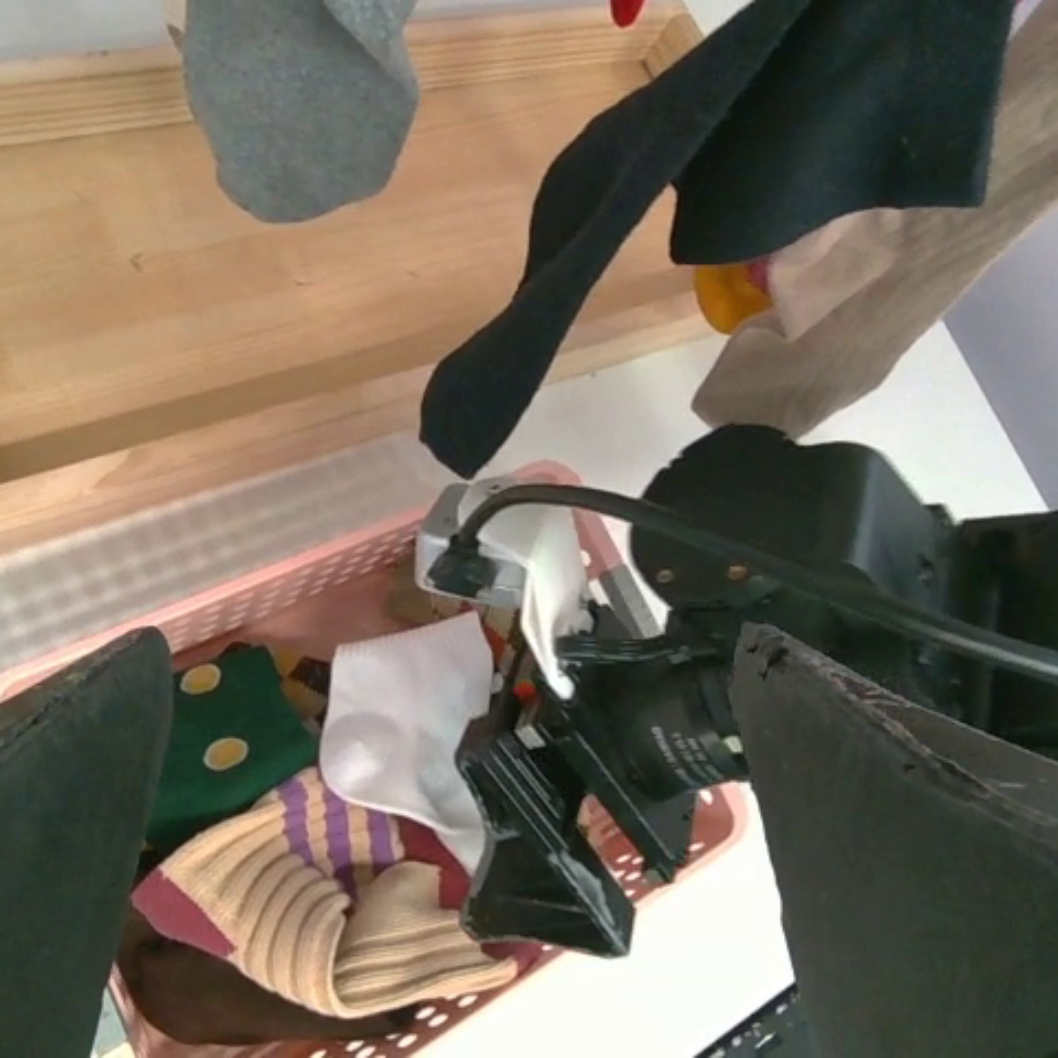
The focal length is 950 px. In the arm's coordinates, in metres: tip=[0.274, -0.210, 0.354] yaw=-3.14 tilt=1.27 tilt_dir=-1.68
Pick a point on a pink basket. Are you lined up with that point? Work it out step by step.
Pink basket: pixel (252, 607)
Where the gripper would land, going straight down: (228, 801)
Error right in the picture ≈ 0.007 m
Error up in the picture ≈ 0.092 m
Picture right, in the arm's axes = (cos(yaw), sin(yaw)) = (cos(-3.14), sin(-3.14)) = (-1.000, -0.002)
Picture up, in the arm's axes = (-sin(yaw), cos(yaw)) = (0.002, -1.000)
Move = error right * picture right + error up * picture up = 0.007 * (-1.000, -0.002) + 0.092 * (0.002, -1.000) = (-0.007, -0.092) m
Target = tip + move = (0.274, -0.210) + (-0.007, -0.092) = (0.267, -0.302) m
Distance to move = sqrt((-0.007)^2 + (-0.092)^2) = 0.092 m
Lined up (within 0.02 m)? 0.092 >= 0.02, so no
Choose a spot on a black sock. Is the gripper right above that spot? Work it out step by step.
Black sock: pixel (816, 120)
Where the gripper would land, going straight down: (228, 801)
Error right in the picture ≈ 0.088 m
Error up in the picture ≈ 0.132 m
Picture right, in the arm's axes = (cos(yaw), sin(yaw)) = (cos(-3.14), sin(-3.14)) = (-1.000, -0.002)
Picture up, in the arm's axes = (-sin(yaw), cos(yaw)) = (0.002, -1.000)
Move = error right * picture right + error up * picture up = 0.088 * (-1.000, -0.002) + 0.132 * (0.002, -1.000) = (-0.088, -0.132) m
Target = tip + move = (0.274, -0.210) + (-0.088, -0.132) = (0.186, -0.342) m
Distance to move = sqrt((-0.088)^2 + (-0.132)^2) = 0.159 m
Lined up (within 0.02 m)? 0.159 >= 0.02, so no
